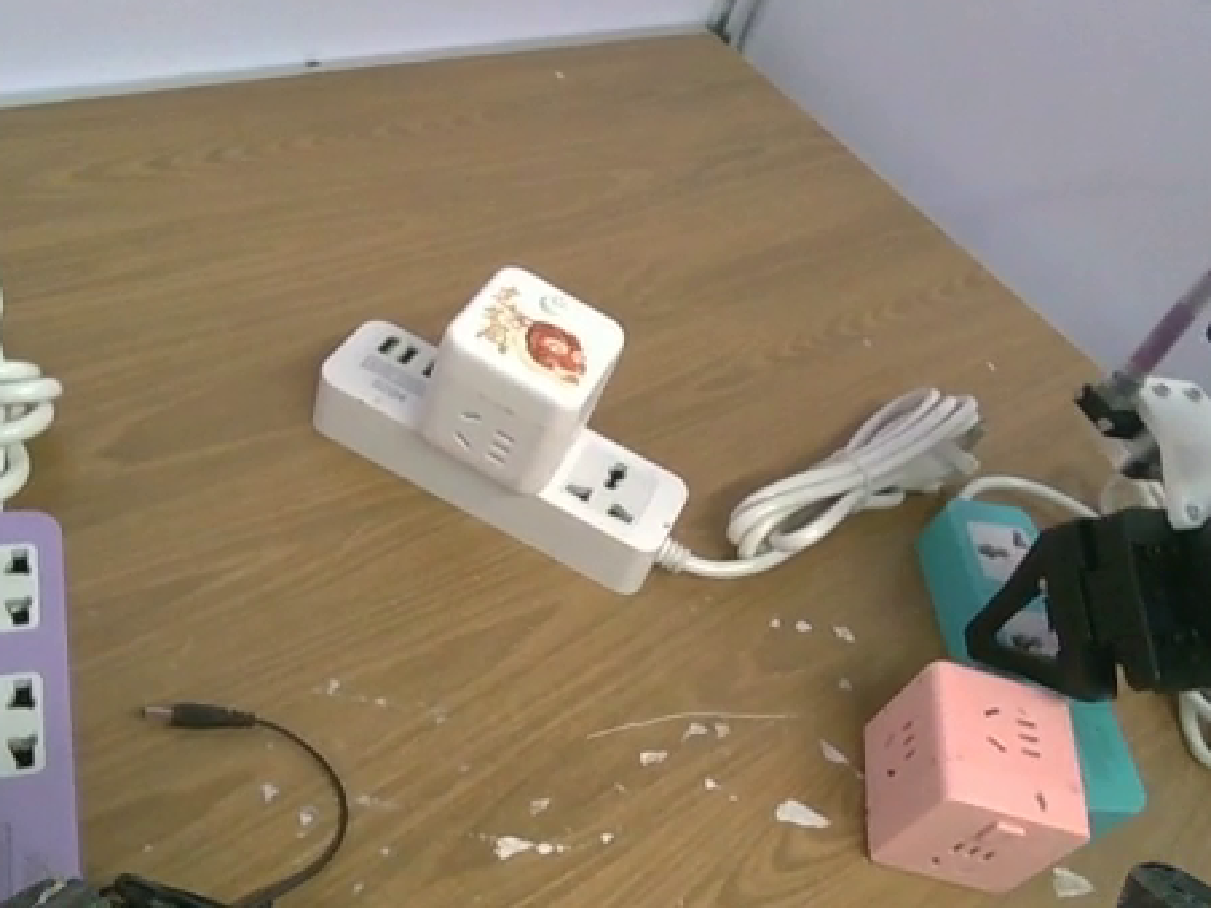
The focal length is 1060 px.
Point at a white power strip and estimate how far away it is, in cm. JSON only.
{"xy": [606, 510], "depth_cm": 42.9}
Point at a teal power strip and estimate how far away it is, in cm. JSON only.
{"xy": [973, 542], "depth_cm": 48.5}
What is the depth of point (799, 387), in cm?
56.6
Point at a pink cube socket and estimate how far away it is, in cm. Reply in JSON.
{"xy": [973, 788], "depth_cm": 36.5}
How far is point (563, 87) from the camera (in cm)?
68.1
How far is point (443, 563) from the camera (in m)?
0.426
